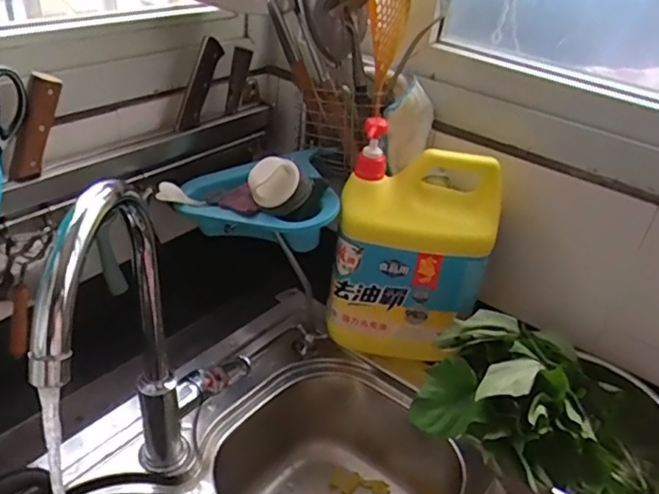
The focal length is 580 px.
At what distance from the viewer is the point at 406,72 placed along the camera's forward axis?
0.784m

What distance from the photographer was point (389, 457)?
0.847 m

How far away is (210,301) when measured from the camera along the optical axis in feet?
2.980

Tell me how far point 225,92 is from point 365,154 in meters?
0.255

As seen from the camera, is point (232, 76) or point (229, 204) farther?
point (232, 76)

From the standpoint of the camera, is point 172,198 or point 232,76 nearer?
point 172,198

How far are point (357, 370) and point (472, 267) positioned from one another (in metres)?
0.227

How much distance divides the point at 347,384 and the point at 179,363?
23.5 centimetres

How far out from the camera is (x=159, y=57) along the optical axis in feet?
2.618

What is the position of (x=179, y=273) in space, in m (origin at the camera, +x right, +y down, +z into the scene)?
(-0.231, 0.041, 0.894)

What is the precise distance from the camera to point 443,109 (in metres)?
0.856

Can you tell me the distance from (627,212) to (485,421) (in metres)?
0.334

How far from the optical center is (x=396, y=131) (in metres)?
0.787

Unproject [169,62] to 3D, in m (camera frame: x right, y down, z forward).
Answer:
(-0.222, -0.256, 0.806)

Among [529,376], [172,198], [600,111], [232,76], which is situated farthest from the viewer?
[232,76]

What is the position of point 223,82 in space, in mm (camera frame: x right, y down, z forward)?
(-152, -237, 836)

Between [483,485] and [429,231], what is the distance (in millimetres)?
318

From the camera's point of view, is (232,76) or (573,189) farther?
(232,76)

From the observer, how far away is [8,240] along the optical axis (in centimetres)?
64.8

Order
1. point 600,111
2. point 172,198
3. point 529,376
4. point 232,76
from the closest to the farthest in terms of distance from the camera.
point 529,376, point 600,111, point 172,198, point 232,76

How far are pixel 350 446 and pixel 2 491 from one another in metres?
0.456

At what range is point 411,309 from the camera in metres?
0.766

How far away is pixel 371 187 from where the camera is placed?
2.390 feet
